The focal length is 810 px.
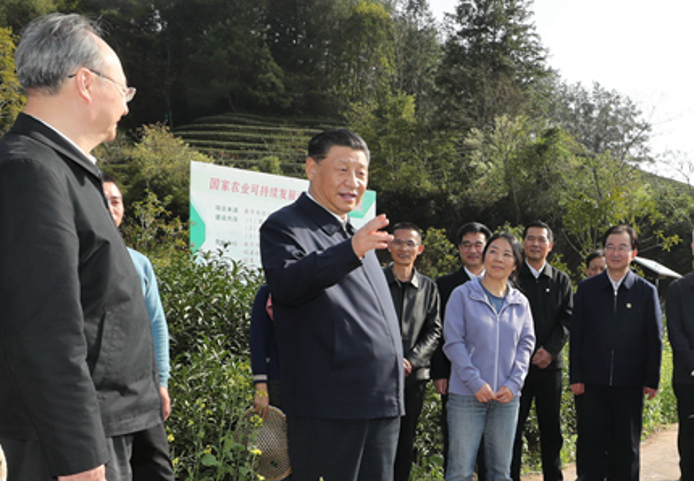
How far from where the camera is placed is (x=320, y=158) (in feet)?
11.7

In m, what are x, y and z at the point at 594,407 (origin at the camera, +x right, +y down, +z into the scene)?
(1.82, 1.23, 5.69)

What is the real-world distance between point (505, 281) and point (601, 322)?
105 centimetres

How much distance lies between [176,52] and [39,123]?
236ft

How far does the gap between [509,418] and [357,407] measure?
75.1 inches

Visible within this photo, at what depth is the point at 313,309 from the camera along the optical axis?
333 cm

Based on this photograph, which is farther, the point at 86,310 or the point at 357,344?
the point at 357,344

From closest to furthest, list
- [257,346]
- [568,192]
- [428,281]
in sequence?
[257,346], [428,281], [568,192]

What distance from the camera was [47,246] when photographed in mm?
2199

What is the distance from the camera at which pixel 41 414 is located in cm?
214

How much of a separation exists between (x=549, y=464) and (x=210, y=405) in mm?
2689

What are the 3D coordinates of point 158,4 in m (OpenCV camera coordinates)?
(-15.37, -19.71, 75.42)

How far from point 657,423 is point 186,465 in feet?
22.2

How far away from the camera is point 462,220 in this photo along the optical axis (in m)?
39.1

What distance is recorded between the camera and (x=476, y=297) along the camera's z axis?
16.7 feet

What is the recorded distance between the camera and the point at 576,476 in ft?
21.2

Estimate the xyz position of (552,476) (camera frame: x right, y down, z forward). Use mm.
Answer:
(1611, 1860, 6060)

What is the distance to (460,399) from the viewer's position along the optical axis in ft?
16.3

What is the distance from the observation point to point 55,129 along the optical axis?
8.00 feet

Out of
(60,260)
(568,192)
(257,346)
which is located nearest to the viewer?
(60,260)

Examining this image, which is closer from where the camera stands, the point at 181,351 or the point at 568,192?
the point at 181,351

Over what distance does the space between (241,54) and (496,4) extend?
71.5 feet
